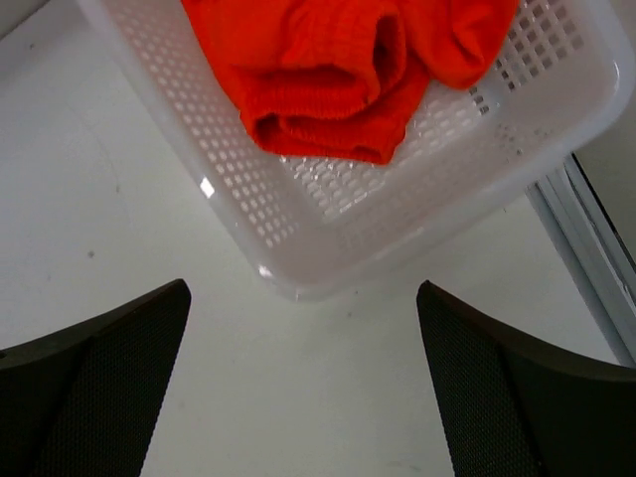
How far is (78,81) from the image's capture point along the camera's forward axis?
1.212ft

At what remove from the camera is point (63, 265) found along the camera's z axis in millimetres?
400

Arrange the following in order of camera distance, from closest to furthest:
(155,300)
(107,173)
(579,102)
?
(155,300) → (579,102) → (107,173)

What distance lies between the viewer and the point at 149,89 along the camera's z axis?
25.3 cm

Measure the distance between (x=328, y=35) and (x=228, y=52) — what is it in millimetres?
73

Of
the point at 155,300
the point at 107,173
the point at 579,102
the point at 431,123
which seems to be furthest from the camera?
the point at 107,173

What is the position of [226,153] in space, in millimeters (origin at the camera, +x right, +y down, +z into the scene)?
(-67, -66, 283)

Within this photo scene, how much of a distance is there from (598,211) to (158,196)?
1.342 ft

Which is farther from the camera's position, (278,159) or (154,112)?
(278,159)

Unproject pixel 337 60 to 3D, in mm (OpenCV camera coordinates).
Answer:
(13, -122, 257)

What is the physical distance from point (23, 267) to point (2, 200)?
72mm

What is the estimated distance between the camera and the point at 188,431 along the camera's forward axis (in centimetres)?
41.2

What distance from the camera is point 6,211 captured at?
15.64 inches

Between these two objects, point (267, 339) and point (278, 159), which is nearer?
point (278, 159)

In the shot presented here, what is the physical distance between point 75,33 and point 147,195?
16.4 cm

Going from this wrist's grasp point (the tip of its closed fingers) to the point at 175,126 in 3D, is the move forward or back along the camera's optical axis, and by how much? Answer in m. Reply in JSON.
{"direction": "forward", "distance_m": 0.105}

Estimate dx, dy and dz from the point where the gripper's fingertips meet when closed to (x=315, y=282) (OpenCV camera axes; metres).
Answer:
(0.004, 0.009, 0.114)

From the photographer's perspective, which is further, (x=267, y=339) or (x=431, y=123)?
(x=267, y=339)

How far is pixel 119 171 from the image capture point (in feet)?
1.24

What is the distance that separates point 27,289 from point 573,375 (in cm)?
49.3

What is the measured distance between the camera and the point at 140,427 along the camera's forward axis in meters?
0.11

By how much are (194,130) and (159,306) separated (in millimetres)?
176

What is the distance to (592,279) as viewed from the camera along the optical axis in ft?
1.14

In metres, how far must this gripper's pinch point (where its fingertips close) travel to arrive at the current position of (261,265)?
0.12

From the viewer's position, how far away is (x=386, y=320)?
37.2cm

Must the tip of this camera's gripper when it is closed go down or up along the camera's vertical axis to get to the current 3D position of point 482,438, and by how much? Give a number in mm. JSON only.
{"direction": "down", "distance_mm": 29}

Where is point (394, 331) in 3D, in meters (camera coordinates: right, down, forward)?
(0.072, 0.083, 0.372)
